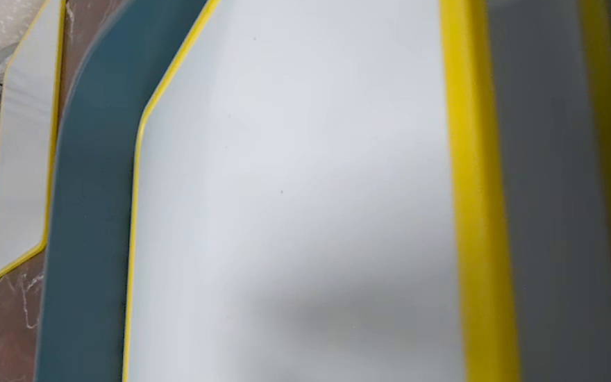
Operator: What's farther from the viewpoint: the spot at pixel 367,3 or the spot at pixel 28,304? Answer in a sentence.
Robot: Between the spot at pixel 367,3 and the spot at pixel 28,304, the object deeper in the scene is the spot at pixel 28,304.
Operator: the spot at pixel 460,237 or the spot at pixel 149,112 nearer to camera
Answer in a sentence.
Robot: Looking at the spot at pixel 460,237 and the spot at pixel 149,112, what sits nearer the lens is the spot at pixel 460,237.
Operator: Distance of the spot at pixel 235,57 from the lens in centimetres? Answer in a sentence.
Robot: Along the camera's viewing axis, the spot at pixel 235,57 is 16.7 cm out.
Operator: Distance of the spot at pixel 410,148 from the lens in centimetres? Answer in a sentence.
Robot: From the look of it, the spot at pixel 410,148 is 9.4 cm from the camera.
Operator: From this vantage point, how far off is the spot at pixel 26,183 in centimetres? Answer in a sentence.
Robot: Relative to the camera, the spot at pixel 26,183 sits at a depth of 48.0 cm.
